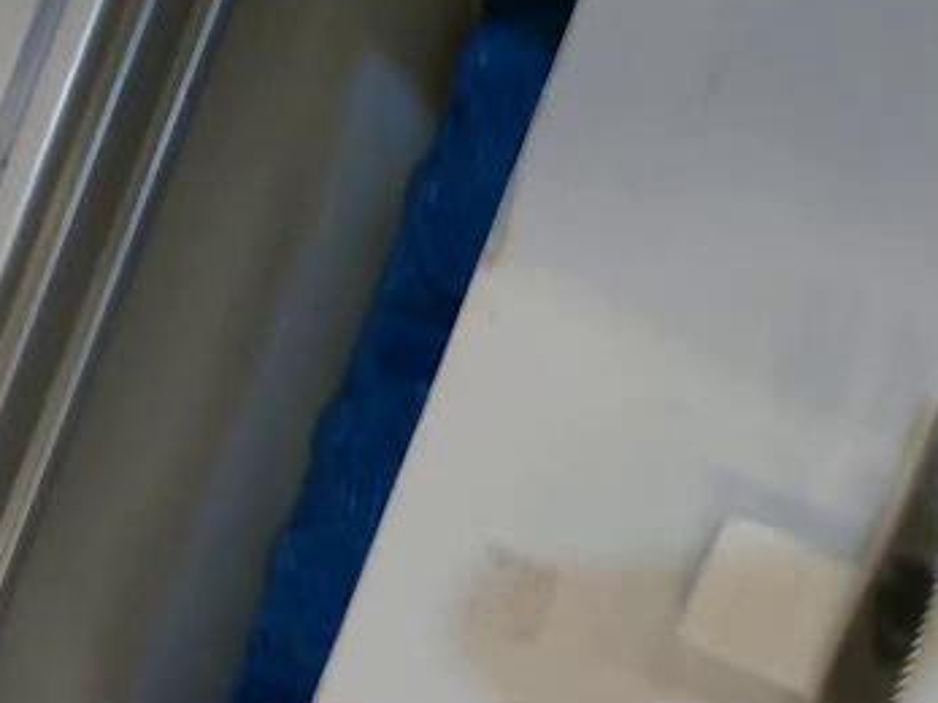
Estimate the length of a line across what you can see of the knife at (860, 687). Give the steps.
Actual size ~ 1.7 cm
Edge pixels: (826, 674), (900, 702)
Apparent size = sqrt((900 - 826)**2 + (702 - 674)**2) = 79 px
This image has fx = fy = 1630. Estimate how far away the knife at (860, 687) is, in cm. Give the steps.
Depth = focal length * actual size / apparent size = 1630 * 1.7 / 79 = 35.1 cm
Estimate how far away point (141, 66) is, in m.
0.451
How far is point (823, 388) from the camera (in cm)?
36.7
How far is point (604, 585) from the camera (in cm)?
37.7
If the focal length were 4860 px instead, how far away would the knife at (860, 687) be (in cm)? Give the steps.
Depth = focal length * actual size / apparent size = 4860 * 1.7 / 79 = 104.6 cm
